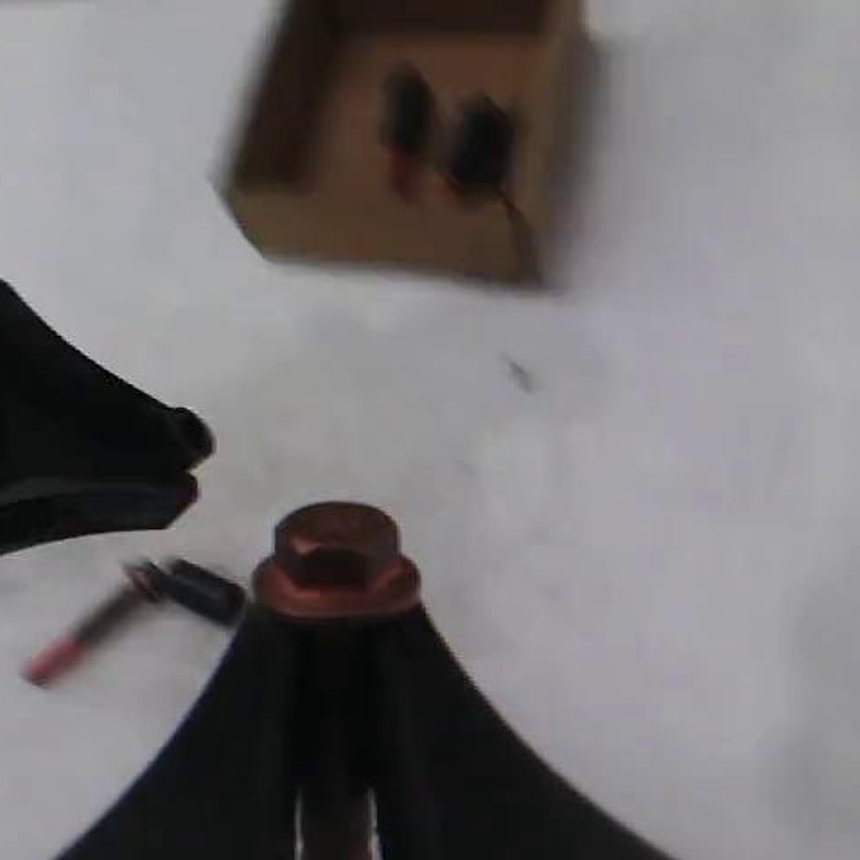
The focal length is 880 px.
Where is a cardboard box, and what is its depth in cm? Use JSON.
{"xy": [376, 234], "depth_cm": 37.5}
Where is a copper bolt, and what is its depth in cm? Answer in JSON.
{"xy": [336, 555], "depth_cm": 9.8}
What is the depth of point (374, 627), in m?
0.102
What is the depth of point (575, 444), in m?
0.336
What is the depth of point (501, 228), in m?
0.353
